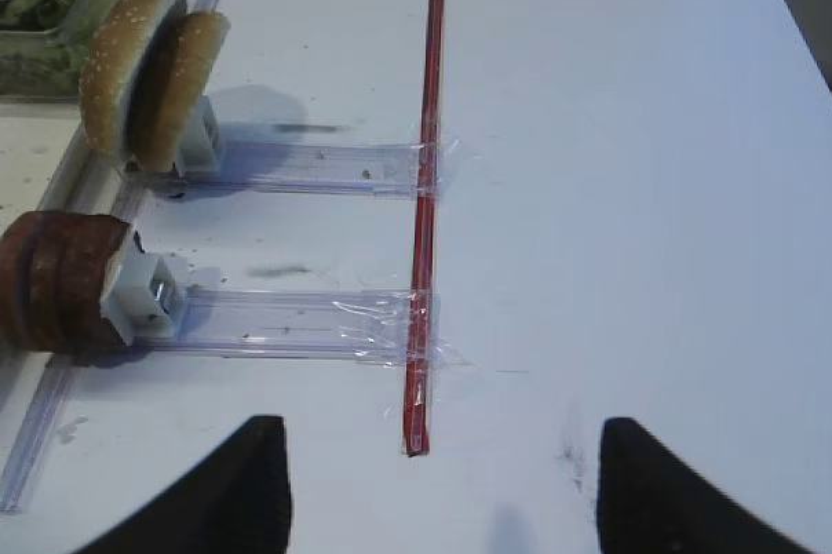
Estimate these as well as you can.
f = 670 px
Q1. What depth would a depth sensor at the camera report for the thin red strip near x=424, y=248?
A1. Around 36.6 centimetres.

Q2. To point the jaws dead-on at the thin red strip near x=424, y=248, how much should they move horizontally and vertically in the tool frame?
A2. You'd move 0.9 centimetres left and 4.4 centimetres down.

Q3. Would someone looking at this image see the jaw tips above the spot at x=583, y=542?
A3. Yes.

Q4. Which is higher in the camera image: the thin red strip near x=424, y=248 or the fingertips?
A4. The thin red strip near x=424, y=248 is higher in the camera image.

